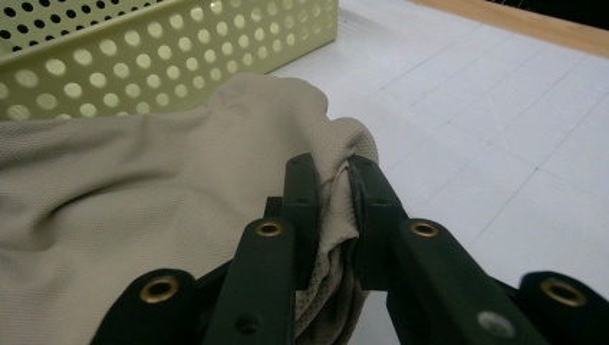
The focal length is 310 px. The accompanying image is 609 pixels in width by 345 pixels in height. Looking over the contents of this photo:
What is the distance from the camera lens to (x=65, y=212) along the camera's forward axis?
16.8cm

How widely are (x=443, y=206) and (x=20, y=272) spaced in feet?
0.692

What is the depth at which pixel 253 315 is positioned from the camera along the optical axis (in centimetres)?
4.9

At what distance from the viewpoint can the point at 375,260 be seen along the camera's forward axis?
0.080 meters

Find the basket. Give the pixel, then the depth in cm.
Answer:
(164, 59), 21.2 cm

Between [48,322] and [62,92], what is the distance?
0.131m

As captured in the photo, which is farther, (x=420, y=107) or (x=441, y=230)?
(x=420, y=107)

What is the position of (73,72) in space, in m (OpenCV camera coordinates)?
(-0.136, -0.059, 0.183)

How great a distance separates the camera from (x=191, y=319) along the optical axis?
0.058m

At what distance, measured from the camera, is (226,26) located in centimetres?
22.7

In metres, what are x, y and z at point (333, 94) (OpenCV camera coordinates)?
(0.024, -0.063, 0.252)

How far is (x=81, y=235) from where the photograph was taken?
16.2 cm

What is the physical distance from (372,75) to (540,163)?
0.138 meters

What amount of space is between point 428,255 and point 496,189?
5.73 inches

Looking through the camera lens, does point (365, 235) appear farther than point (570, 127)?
No

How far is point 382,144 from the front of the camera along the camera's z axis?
21.0cm

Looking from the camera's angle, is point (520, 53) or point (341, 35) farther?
point (341, 35)

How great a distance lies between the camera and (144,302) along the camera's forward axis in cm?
5.5
